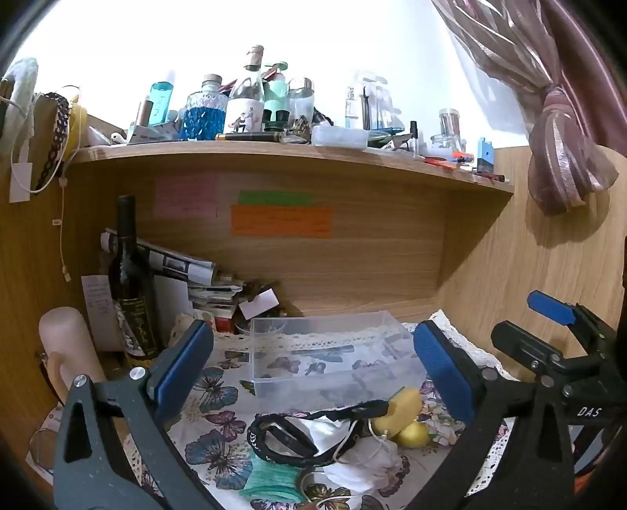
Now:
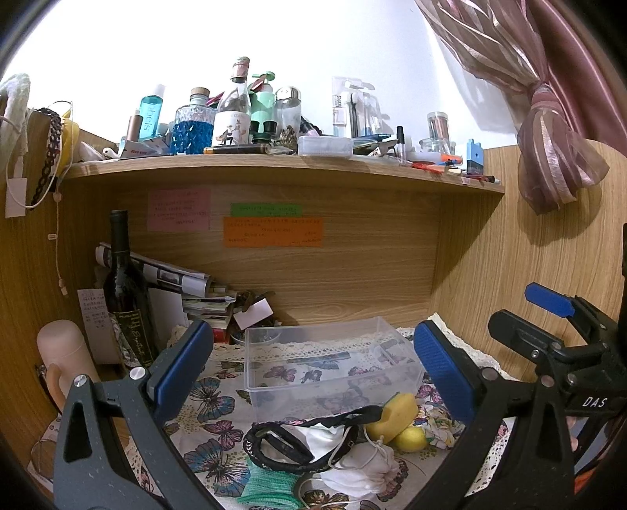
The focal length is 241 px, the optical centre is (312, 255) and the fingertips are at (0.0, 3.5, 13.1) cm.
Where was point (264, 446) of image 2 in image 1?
[268, 438]
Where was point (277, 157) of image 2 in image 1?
[291, 146]
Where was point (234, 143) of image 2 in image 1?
[247, 131]
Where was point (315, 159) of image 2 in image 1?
[329, 149]
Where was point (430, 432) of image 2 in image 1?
[433, 428]
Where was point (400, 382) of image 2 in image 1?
[404, 376]
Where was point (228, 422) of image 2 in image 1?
[231, 413]
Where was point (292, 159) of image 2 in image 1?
[306, 149]
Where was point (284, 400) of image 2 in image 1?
[288, 391]
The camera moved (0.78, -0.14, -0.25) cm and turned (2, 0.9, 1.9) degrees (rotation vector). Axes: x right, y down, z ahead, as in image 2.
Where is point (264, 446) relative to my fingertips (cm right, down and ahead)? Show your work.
Same point in image 1: (268, 438)
Lens distortion: too large to triangulate
Depth ~ 18.7 cm
Right of the camera ~ -4.9 cm
Down from the camera ~ 19.6 cm
From the fingertips = (right, down, depth) - fingertips = (-4.9, 19.6, 18.7) - (0.0, 3.5, 13.1) = (-4.9, 16.1, 5.6) cm
If I closed now, would that point be between the fingertips? no
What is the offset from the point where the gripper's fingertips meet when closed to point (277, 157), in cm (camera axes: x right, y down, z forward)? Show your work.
Same point in image 1: (291, 146)
Lens distortion: small
Without the rotation = (291, 146) rotated by (-2, -0.9, -1.9) degrees = (284, 157)
Shift in x = 284 - 277 = 7 px, too small to triangulate
Depth ~ 26.3 cm
Right of the camera ~ -4.0 cm
Down from the camera ~ -11.4 cm
From the fingertips = (right, down, depth) - fingertips = (-4.0, -11.4, 26.3) - (0.0, 3.5, 13.1) = (-4.0, -14.9, 13.2) cm
If I closed now, would that point be between the fingertips? no
